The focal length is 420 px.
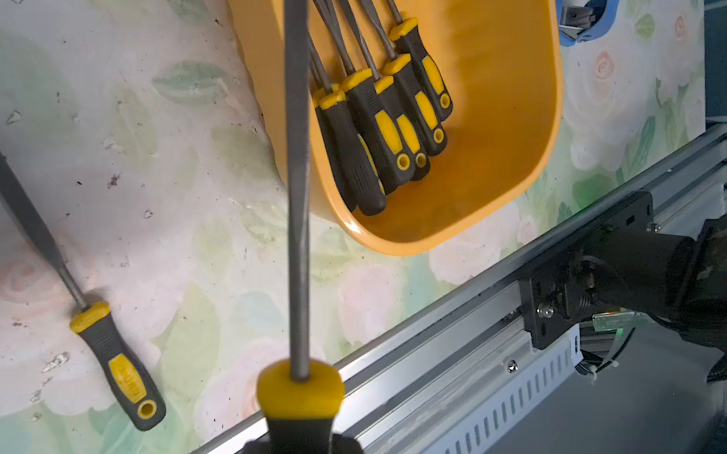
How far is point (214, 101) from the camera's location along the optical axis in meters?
0.189

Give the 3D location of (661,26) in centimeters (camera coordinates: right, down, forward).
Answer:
(28.4, -18.5, 44.2)

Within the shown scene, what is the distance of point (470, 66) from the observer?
0.866 ft

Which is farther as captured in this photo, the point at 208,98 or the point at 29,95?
the point at 208,98

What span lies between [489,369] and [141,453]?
0.255 metres

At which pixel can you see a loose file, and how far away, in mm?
(28,211), 149 mm

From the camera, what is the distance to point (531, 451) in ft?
1.301

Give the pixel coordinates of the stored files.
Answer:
[386,121]

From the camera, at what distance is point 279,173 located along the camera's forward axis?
207 millimetres

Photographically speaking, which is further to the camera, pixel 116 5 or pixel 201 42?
pixel 201 42

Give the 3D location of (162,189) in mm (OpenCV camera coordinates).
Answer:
(-94, -16, 181)

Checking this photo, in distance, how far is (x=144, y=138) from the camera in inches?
6.78

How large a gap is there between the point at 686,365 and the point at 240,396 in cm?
57.7

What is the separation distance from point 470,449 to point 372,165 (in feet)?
0.802

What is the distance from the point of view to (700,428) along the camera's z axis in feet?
2.062

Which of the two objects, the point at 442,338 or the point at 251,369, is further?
the point at 442,338

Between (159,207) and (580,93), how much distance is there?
1.142 feet

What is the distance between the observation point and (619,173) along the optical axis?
1.414 feet

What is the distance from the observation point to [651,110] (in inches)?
17.79
